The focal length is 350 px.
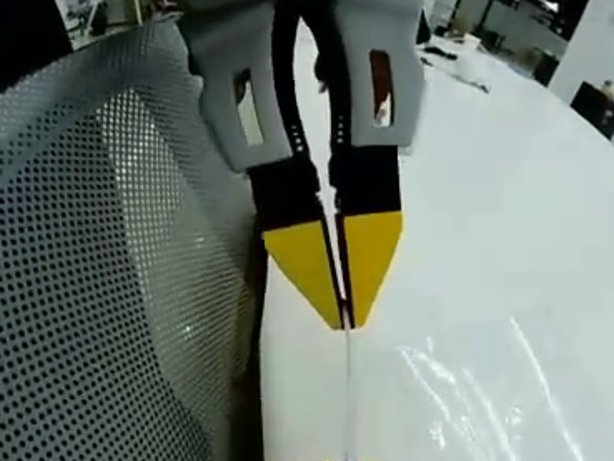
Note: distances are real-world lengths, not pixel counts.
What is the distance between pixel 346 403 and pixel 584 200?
535 mm

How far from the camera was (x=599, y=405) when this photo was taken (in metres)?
0.182

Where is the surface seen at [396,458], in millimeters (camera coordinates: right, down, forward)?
(46, 119, 153)

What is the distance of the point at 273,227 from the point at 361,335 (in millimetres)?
117

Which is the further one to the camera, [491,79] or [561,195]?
[491,79]

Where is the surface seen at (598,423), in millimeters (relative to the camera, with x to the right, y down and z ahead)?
(225, 140, 170)

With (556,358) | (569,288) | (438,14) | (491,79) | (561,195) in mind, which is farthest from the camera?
(438,14)

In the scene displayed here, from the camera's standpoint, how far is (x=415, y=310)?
0.230 meters

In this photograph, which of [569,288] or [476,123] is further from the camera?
[476,123]

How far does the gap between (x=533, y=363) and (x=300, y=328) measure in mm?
176

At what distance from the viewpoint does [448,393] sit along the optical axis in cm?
18.5

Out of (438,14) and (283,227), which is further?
(438,14)

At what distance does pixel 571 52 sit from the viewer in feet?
6.606

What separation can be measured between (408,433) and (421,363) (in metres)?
0.048

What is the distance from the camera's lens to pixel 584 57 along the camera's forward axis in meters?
1.885

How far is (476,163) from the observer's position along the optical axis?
42.4 centimetres

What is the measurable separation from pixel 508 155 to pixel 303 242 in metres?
0.487

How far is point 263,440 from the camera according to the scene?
15.4 cm

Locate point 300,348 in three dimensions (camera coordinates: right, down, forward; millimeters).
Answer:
(-5, 68, 197)

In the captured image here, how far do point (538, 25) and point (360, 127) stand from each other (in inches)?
220.39

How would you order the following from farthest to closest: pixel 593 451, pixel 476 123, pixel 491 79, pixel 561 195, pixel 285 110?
pixel 491 79 > pixel 476 123 > pixel 561 195 > pixel 593 451 > pixel 285 110

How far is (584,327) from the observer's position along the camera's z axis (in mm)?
243

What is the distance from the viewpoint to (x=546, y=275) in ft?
0.932
